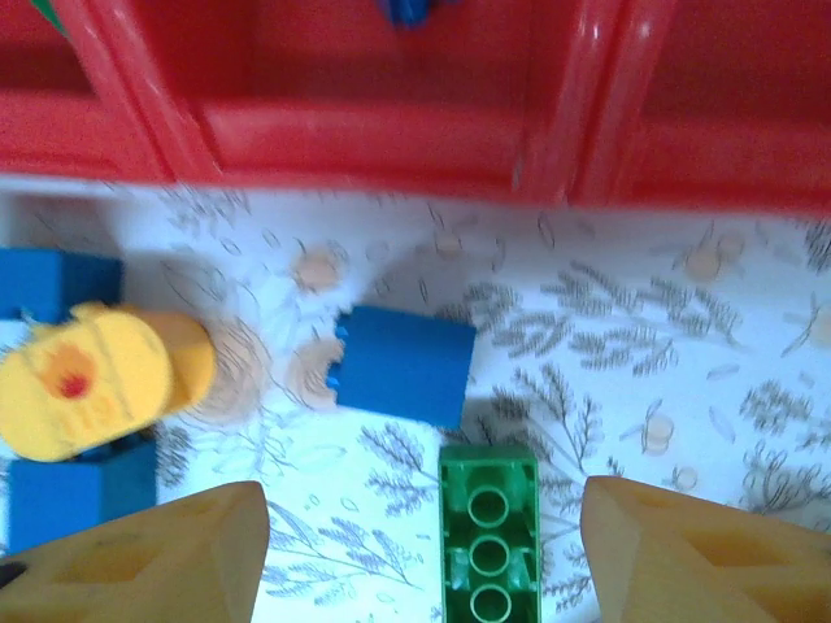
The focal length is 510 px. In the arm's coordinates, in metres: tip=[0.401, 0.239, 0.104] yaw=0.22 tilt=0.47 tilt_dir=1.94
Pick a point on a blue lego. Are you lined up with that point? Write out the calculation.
Blue lego: at (405, 366)
Where the gripper would land: (439, 431)
Gap right in the image ≈ -0.010 m
Gap up in the image ≈ 0.020 m
Image right, in the arm's axes = (cos(yaw), sin(yaw)) = (cos(0.22), sin(0.22)) = (0.976, 0.218)
Image up, in the arm's axes = (-sin(yaw), cos(yaw)) = (-0.218, 0.976)
Move = gap right * image right + gap up * image up = -0.010 * (0.976, 0.218) + 0.020 * (-0.218, 0.976) = (-0.014, 0.017) m
Target = tip + move = (0.401, 0.239) + (-0.014, 0.017) = (0.387, 0.256) m
Length of the move = sqrt((-0.014)^2 + 0.017^2) = 0.022 m
Lined up (within 0.02 m)? 0.022 >= 0.02, so no
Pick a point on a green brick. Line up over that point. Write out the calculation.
Green brick: at (488, 502)
Where the gripper would land: (439, 431)
Gap right in the image ≈ 0.016 m
Gap up in the image ≈ -0.026 m
Image right, in the arm's axes = (cos(yaw), sin(yaw)) = (cos(0.22), sin(0.22)) = (0.976, 0.218)
Image up, in the arm's axes = (-sin(yaw), cos(yaw)) = (-0.218, 0.976)
Move = gap right * image right + gap up * image up = 0.016 * (0.976, 0.218) + (-0.026) * (-0.218, 0.976) = (0.021, -0.022) m
Target = tip + move = (0.401, 0.239) + (0.021, -0.022) = (0.422, 0.217) m
Length of the move = sqrt(0.021^2 + (-0.022)^2) = 0.030 m
Already lined up (within 0.02 m)? 0.030 >= 0.02, so no
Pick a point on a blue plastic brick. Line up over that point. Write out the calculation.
Blue plastic brick: at (59, 500)
Where the gripper would land: (439, 431)
Gap right in the image ≈ -0.122 m
Gap up in the image ≈ -0.022 m
Image right, in the arm's axes = (cos(yaw), sin(yaw)) = (cos(0.22), sin(0.22)) = (0.976, 0.218)
Image up, in the arm's axes = (-sin(yaw), cos(yaw)) = (-0.218, 0.976)
Move = gap right * image right + gap up * image up = -0.122 * (0.976, 0.218) + (-0.022) * (-0.218, 0.976) = (-0.114, -0.048) m
Target = tip + move = (0.401, 0.239) + (-0.114, -0.048) = (0.287, 0.191) m
Length of the move = sqrt((-0.114)^2 + (-0.048)^2) = 0.124 m
Already lined up (within 0.02 m)? 0.124 >= 0.02, so no
